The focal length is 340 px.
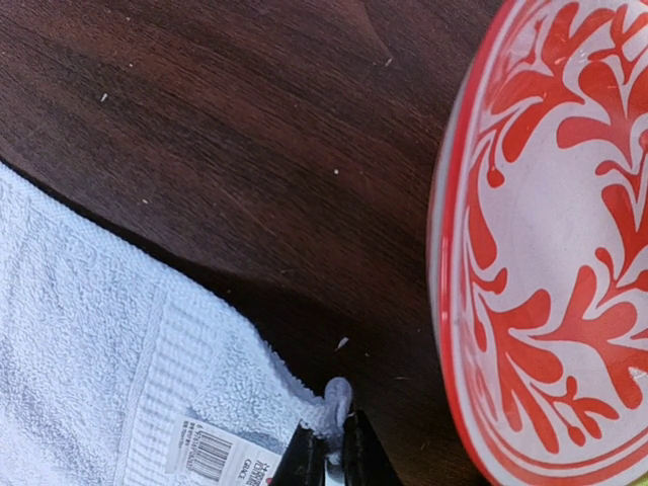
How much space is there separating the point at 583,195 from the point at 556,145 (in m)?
0.02

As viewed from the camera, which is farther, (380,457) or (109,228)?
(109,228)

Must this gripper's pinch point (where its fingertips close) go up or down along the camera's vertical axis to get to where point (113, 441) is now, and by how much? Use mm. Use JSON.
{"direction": "down", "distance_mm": 18}

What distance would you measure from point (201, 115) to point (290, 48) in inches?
1.26

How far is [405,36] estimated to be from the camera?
8.9 cm

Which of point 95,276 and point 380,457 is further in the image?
point 95,276

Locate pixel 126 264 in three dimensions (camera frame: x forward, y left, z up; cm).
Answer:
(8.9, 6.0, -0.7)

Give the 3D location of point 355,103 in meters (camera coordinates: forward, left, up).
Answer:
(0.091, -0.008, 0.038)

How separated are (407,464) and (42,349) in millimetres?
138

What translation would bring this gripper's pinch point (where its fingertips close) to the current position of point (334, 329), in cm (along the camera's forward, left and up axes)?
(0.6, 0.0, 2.9)

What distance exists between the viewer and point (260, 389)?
0.09m

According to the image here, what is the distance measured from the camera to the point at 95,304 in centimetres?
8.8

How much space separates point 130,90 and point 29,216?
0.06 m

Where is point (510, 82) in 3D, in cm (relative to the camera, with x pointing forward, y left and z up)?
(8.2, -5.3, 4.6)

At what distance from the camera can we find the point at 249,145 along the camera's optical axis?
91 mm

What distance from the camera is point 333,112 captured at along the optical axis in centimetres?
9.1

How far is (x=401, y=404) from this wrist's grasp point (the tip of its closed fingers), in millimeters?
24

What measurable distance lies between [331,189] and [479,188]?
0.04 metres

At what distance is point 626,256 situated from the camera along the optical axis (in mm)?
90

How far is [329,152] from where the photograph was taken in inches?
3.62

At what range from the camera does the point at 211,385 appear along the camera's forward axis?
0.09m

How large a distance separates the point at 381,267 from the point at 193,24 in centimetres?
9.3

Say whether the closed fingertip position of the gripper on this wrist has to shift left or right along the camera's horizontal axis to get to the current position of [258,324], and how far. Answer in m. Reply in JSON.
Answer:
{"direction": "left", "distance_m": 0.022}

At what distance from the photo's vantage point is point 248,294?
0.10 meters
